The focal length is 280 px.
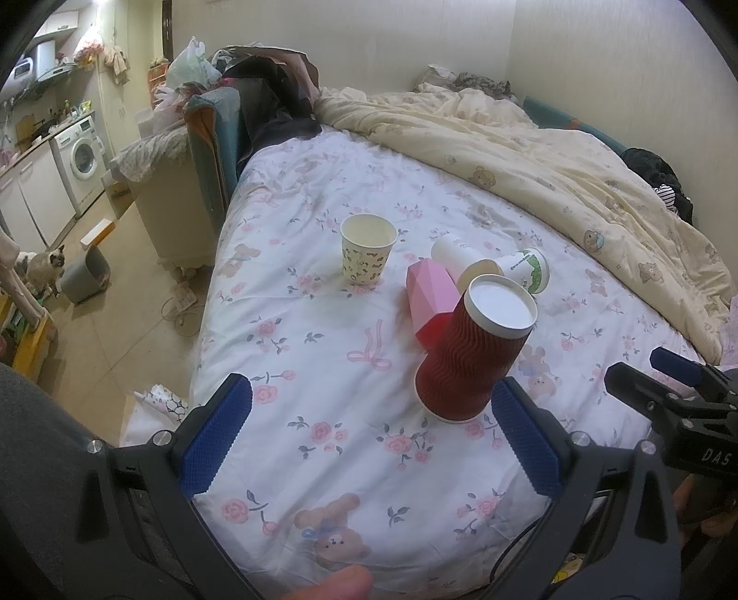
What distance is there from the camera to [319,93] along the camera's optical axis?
104.0cm

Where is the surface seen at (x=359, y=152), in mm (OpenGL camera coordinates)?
(-29, 382, -687)

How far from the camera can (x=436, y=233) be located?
0.473 m

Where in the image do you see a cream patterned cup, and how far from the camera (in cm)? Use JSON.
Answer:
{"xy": [368, 248], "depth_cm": 31.8}

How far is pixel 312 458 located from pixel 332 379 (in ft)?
0.274

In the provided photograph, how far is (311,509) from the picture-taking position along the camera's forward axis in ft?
0.562

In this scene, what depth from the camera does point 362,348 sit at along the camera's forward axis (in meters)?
0.303

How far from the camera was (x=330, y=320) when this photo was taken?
0.326 m

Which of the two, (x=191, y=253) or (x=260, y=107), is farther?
(x=191, y=253)

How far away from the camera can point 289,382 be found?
0.838ft

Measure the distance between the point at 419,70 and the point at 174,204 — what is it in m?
1.505

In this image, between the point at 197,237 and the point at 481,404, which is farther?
the point at 197,237

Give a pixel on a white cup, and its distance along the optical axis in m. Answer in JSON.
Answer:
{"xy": [461, 263], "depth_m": 0.333}

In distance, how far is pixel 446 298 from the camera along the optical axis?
0.292 metres

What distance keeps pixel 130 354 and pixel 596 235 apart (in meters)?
1.413

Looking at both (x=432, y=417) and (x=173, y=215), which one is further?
(x=173, y=215)

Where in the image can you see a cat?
(44,268)

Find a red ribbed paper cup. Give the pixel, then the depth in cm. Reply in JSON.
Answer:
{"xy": [466, 356], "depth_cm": 20.5}

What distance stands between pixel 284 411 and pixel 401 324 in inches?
6.56

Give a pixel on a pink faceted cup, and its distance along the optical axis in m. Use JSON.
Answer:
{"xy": [429, 296], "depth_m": 0.298}

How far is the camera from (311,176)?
555 mm

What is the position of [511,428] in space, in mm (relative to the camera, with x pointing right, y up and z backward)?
(52, -48, -87)

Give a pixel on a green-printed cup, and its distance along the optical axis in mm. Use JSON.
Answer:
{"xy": [528, 270], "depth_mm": 342}
